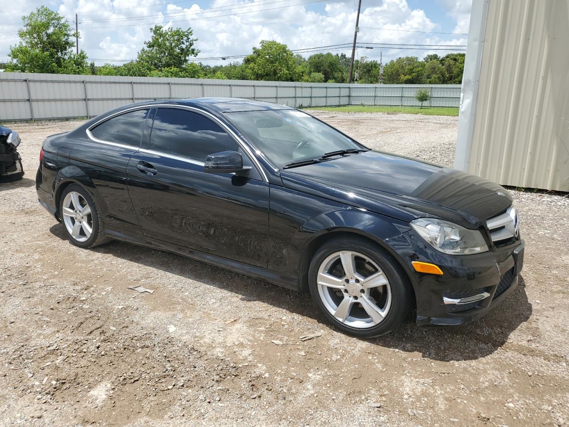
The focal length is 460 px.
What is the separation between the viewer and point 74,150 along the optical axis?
16.1ft

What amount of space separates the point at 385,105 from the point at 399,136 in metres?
30.9

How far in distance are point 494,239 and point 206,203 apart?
88.2 inches

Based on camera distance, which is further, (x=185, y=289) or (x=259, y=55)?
(x=259, y=55)

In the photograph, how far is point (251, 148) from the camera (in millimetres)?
3807

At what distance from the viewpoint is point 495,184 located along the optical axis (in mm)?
3994

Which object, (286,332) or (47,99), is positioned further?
(47,99)

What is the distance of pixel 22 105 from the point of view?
22.4m

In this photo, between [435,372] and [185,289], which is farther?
[185,289]

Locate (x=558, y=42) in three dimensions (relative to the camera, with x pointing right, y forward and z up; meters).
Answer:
(4.15, 6.99, 2.58)

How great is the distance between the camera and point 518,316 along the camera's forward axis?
3.66 metres

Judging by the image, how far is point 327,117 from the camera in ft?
96.9

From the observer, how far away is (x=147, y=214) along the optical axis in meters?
4.35

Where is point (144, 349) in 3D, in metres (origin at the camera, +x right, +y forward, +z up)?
(-0.97, 3.21, -0.95)

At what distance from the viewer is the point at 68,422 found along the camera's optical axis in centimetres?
253

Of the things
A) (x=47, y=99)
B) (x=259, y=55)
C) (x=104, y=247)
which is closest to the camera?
(x=104, y=247)

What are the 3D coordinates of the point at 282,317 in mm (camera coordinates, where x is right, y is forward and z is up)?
(-20, 3682, -829)

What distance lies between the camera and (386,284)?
10.2ft

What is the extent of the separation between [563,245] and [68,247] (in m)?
5.62

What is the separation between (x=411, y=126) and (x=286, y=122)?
19.1 metres

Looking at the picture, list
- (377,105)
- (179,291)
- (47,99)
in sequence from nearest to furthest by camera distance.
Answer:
(179,291) < (47,99) < (377,105)

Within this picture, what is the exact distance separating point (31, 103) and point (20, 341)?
23.1 meters

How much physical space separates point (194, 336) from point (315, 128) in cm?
239
